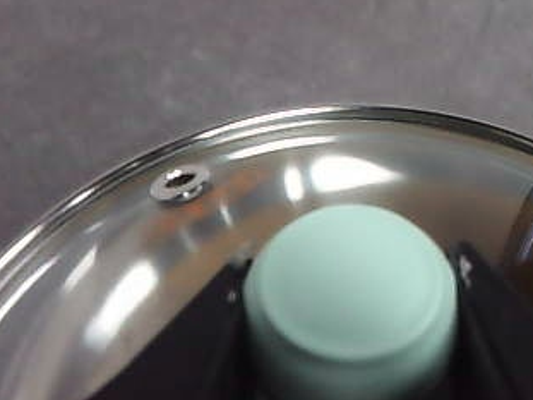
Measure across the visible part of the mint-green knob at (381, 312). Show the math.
Physical size ≈ 2.8 cm
Edges: (247, 312), (455, 312)
Size in the image = 455 - 247 = 208 px
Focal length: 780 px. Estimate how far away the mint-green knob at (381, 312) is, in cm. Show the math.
Distance from the camera = focal length × physical size / size in the image = 780 × 2.8 / 208 = 10.5 cm
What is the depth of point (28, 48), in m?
0.46
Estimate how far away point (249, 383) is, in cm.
10.9
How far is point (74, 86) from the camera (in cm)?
43.1
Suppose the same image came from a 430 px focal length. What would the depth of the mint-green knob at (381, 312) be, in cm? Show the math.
Distance from the camera = focal length × physical size / size in the image = 430 × 2.8 / 208 = 5.8 cm
